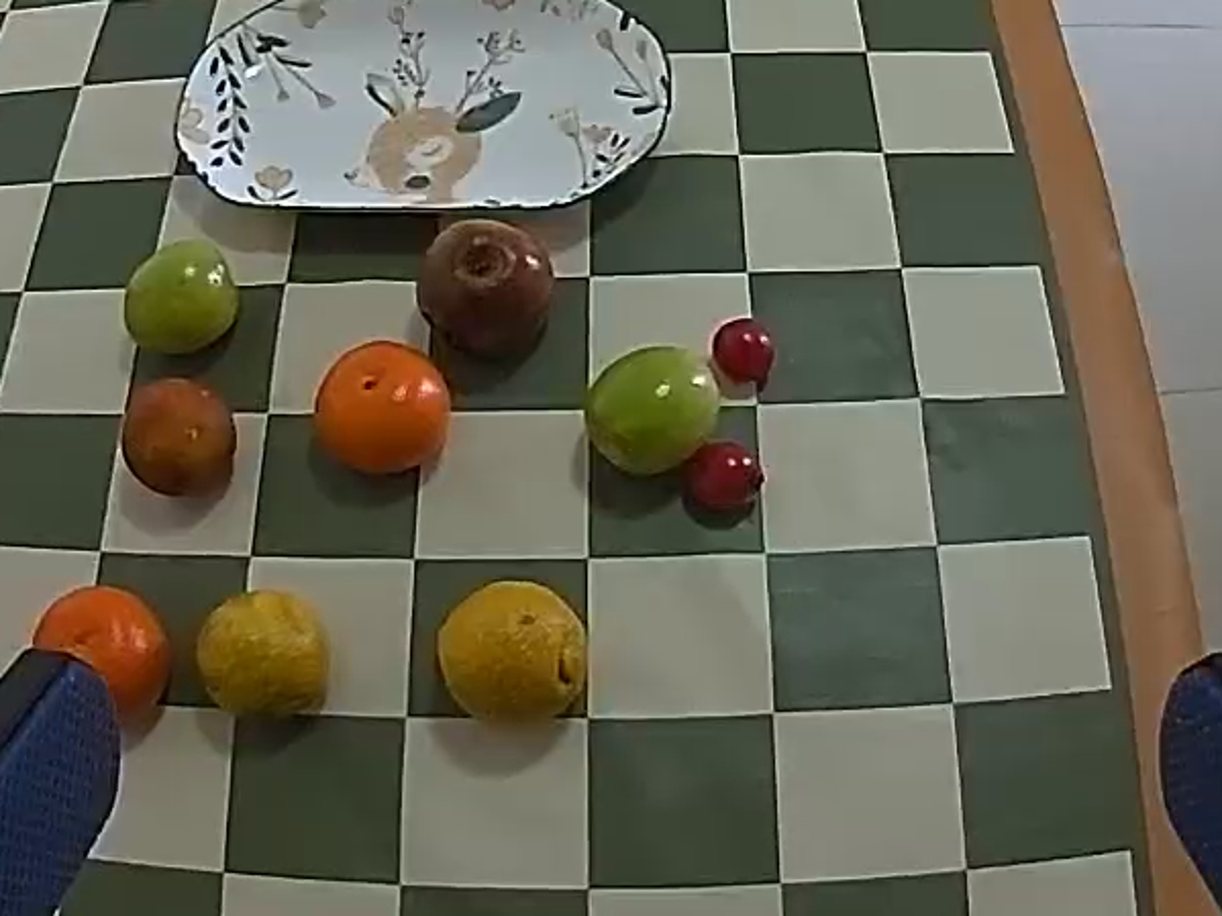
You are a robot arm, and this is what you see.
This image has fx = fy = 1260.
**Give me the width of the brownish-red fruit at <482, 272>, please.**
To grasp the brownish-red fruit at <482, 272>, the gripper must open about 0.064 meters.

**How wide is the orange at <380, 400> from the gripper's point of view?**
The physical width of the orange at <380, 400> comes out to 0.063 meters.

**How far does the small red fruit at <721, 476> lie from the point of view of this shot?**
Relative to the camera, the small red fruit at <721, 476> sits at a depth of 0.564 meters.

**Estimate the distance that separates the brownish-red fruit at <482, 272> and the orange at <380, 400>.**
The straight-line distance between the brownish-red fruit at <482, 272> and the orange at <380, 400> is 0.078 meters.

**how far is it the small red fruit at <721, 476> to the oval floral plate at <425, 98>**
The 3D distance between the small red fruit at <721, 476> and the oval floral plate at <425, 98> comes to 0.287 meters.

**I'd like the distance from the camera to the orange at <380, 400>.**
From the lens, the orange at <380, 400> is about 0.562 meters away.

